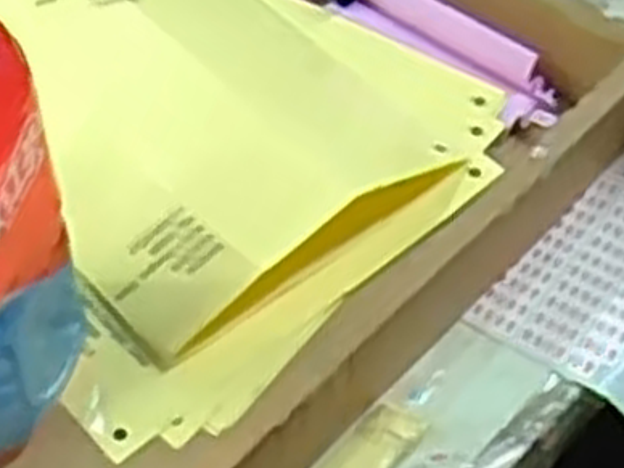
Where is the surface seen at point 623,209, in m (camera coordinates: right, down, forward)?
(0.134, -0.011, 0.553)

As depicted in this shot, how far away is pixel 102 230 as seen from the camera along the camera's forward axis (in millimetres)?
507

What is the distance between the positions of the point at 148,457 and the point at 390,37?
0.785ft

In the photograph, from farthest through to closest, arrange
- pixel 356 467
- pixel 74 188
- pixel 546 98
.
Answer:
pixel 546 98, pixel 74 188, pixel 356 467

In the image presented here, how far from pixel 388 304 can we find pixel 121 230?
0.12 m

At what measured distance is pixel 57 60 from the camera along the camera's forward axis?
54.6 cm

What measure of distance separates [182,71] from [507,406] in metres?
0.19

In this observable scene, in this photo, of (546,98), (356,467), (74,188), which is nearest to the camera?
(356,467)

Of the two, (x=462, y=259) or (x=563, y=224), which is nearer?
(x=462, y=259)

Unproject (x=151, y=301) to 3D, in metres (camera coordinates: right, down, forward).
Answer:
(-0.063, 0.026, 0.491)

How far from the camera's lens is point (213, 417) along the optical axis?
0.47 meters

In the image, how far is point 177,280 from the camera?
1.611 feet

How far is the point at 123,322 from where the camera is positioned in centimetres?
49.0

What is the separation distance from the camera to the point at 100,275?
501 mm

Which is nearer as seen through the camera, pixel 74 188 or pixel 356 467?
pixel 356 467

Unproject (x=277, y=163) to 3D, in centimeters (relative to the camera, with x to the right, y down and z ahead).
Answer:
(-1.4, -2.8, 50.1)

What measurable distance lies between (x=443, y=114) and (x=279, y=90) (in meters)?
0.08

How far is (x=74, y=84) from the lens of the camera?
540 mm

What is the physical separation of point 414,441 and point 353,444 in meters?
0.02

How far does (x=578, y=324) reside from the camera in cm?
51.2

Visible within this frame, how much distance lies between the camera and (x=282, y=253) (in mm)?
481

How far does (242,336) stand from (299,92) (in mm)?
127

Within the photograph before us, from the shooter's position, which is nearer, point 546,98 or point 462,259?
point 462,259
